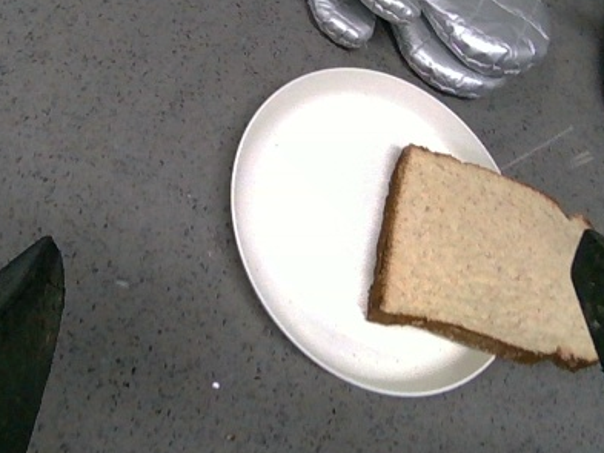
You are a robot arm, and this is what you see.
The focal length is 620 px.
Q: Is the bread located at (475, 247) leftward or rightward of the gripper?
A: For the bread located at (475, 247), it's right.
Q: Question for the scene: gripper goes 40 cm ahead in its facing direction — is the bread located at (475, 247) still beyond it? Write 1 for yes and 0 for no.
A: 0
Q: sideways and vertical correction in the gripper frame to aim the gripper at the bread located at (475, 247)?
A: Go 11.6 cm right and 15.9 cm down.
